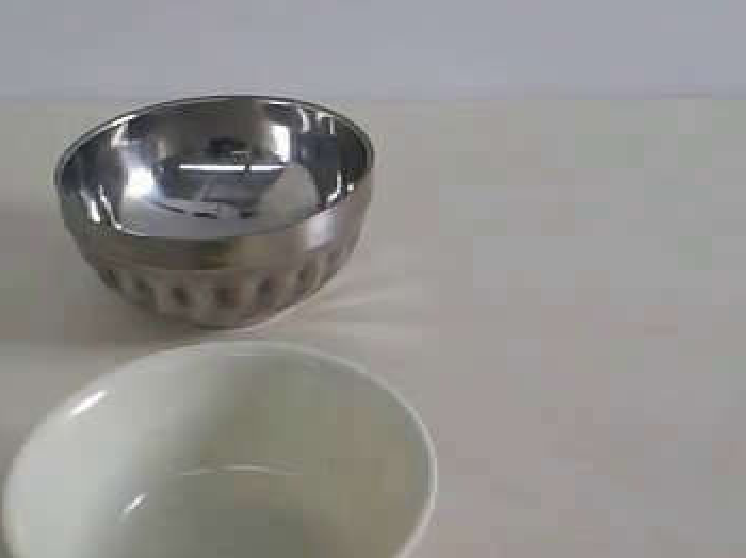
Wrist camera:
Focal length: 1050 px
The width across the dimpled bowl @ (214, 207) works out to 12.4 cm.
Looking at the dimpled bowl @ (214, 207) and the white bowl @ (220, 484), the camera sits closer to the white bowl.
